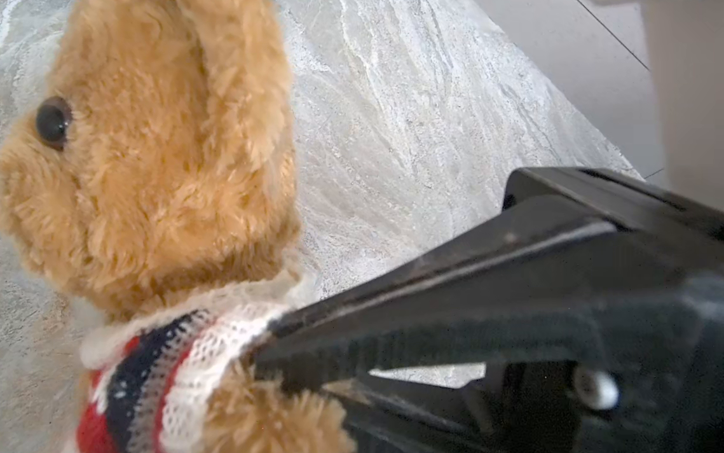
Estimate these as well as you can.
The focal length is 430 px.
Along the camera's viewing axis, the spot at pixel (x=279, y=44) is 12.4 centimetres out.
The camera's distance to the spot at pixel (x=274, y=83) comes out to 12.0 centimetres.
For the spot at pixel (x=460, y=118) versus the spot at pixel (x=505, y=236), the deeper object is the spot at pixel (x=460, y=118).
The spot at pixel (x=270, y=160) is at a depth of 12.3 centimetres.
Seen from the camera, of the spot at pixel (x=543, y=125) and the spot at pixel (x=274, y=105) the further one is the spot at pixel (x=543, y=125).
